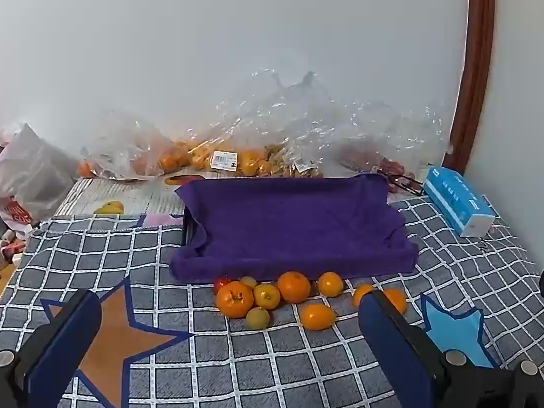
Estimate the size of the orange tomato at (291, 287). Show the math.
True span ~ 4.0 cm
Endpoints: (277, 287), (310, 287)
Apparent span = 310 - 277 = 33 px
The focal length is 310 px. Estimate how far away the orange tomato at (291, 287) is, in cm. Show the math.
Depth = focal length * true span / apparent span = 310 * 4.0 / 33 = 37.6 cm
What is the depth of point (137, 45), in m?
0.572
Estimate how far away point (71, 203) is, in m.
0.535
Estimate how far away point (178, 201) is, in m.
0.542
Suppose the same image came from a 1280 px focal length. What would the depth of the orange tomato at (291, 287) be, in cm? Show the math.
Depth = focal length * true span / apparent span = 1280 * 4.0 / 33 = 155.2 cm
